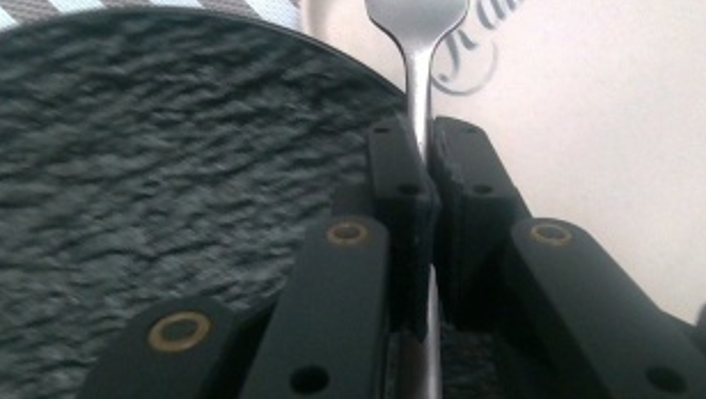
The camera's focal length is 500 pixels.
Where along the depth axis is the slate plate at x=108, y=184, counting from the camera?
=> 144 mm.
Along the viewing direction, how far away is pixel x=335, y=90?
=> 148 mm.
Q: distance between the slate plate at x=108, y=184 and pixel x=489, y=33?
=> 135 mm.
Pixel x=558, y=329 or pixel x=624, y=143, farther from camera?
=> Pixel x=624, y=143.
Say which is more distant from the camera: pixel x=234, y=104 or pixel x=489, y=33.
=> Pixel x=489, y=33.
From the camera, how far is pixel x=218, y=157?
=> 147 mm.
